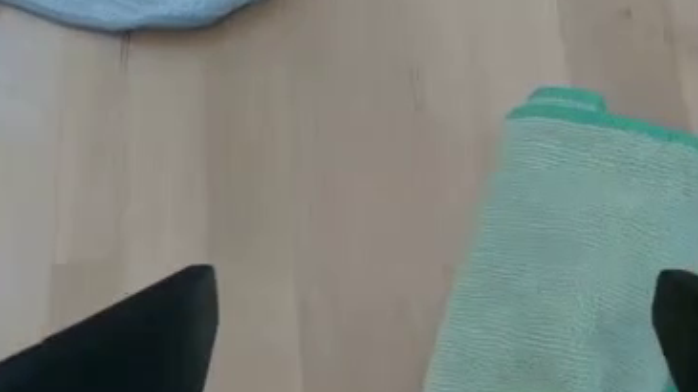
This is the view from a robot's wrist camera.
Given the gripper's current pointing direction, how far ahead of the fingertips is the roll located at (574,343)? 4.6 inches
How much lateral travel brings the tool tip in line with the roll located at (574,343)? 2.8 inches right
